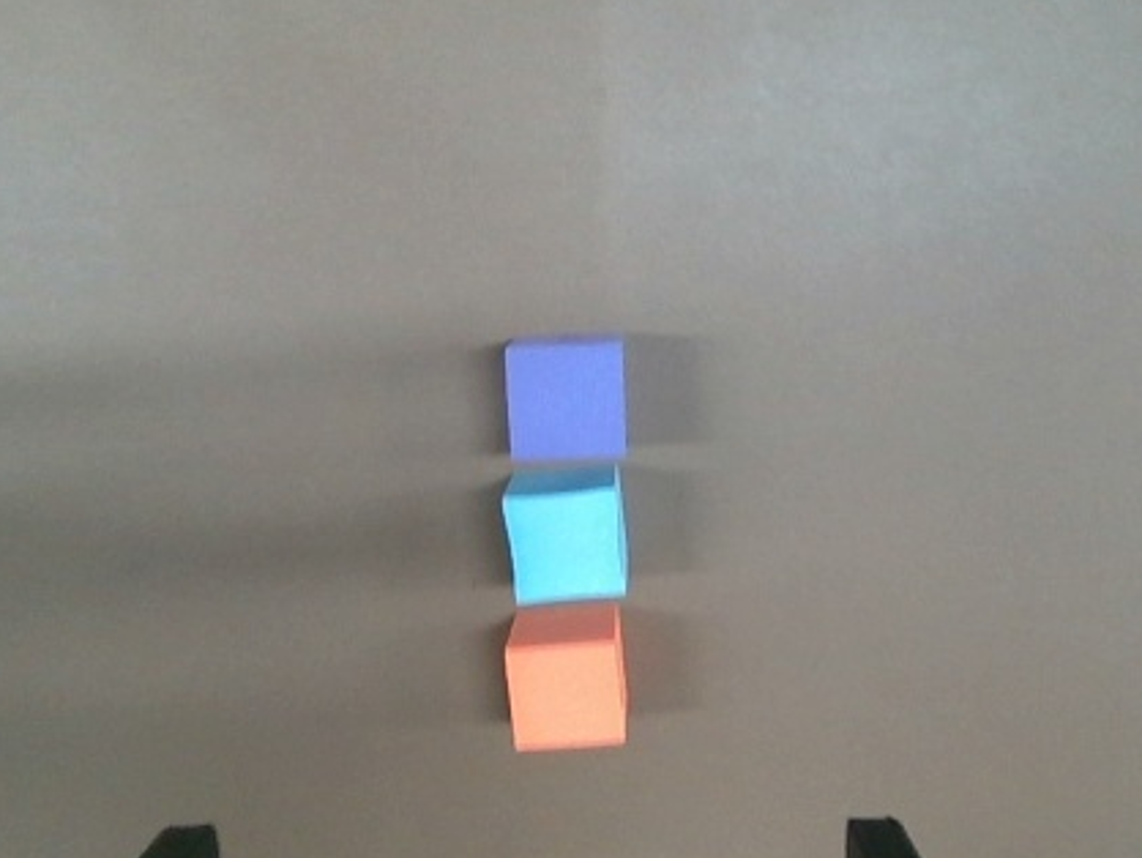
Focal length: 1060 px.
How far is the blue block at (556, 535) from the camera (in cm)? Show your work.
Physical size ~ 6.4 cm
Edge pixels: (508, 540), (623, 530)
Size in pixels = sqrt((623 - 508)**2 + (540 - 530)**2) = 115 px
Distance = focal length * physical size / size in pixels = 1060 * 6.4 / 115 = 59.0 cm
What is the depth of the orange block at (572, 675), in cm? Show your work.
Physical size ~ 6.4 cm
Edge pixels: (509, 679), (624, 673)
Size in pixels = sqrt((624 - 509)**2 + (679 - 673)**2) = 115 px
Distance = focal length * physical size / size in pixels = 1060 * 6.4 / 115 = 59.0 cm
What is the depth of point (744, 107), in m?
0.575
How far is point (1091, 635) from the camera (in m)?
0.633
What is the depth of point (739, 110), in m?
0.575
